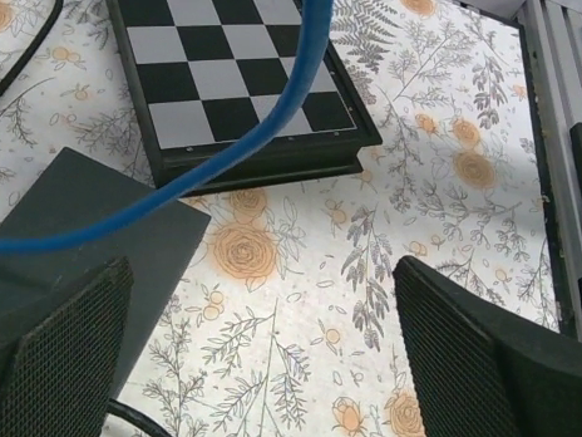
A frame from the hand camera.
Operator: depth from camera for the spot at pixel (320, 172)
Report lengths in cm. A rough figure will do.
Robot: 40
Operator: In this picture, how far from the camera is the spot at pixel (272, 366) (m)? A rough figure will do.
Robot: 0.32
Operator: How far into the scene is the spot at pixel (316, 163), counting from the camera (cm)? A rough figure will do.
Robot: 39
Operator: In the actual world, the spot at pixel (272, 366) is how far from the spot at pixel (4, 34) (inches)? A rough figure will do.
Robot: 12
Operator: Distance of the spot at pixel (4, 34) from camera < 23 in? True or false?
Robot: True
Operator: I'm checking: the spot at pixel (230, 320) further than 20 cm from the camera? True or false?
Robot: True
